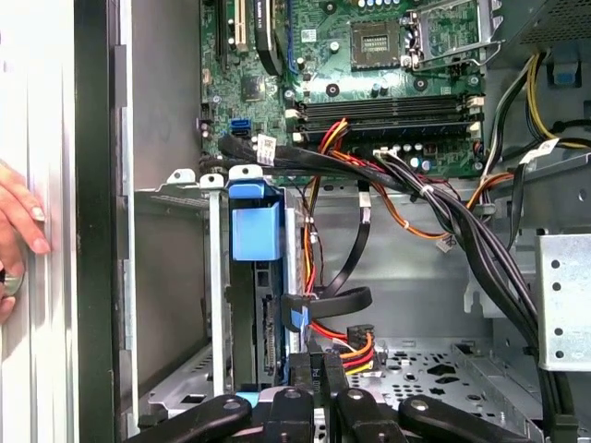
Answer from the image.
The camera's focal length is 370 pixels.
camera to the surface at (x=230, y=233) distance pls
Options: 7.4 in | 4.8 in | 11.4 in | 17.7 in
7.4 in
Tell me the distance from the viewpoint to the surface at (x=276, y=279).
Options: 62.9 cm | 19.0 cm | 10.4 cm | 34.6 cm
19.0 cm
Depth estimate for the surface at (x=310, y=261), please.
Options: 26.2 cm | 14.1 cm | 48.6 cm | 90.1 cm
26.2 cm
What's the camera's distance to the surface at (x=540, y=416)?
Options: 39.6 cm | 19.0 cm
19.0 cm
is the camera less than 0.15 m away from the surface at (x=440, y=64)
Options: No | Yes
No
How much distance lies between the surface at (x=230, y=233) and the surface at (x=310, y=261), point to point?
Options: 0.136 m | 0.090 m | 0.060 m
0.090 m
